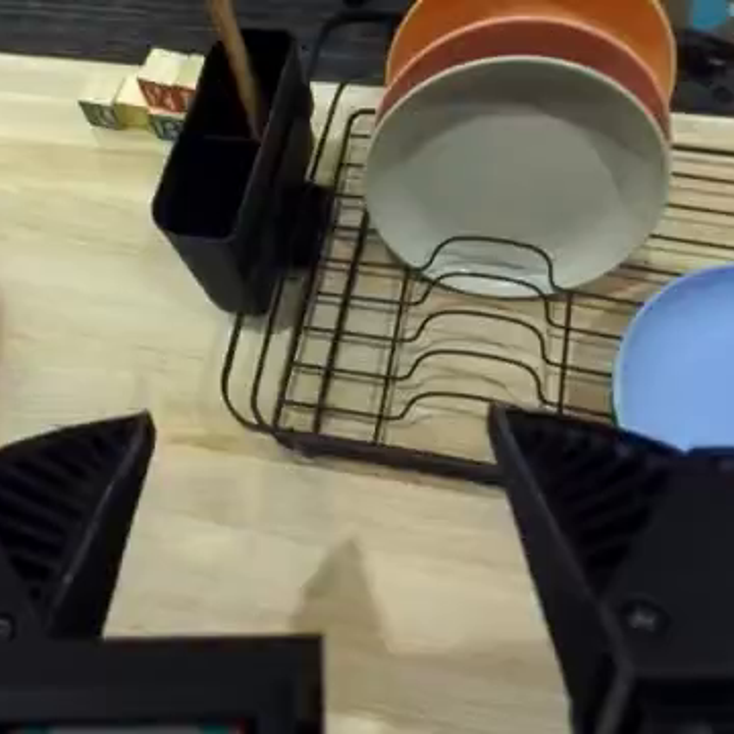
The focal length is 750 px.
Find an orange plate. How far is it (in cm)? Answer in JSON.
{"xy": [527, 31], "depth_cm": 39.1}
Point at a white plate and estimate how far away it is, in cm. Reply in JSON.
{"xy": [516, 166], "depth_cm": 45.1}
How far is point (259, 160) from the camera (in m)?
0.420
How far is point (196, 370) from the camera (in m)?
0.514
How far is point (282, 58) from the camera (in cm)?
48.3
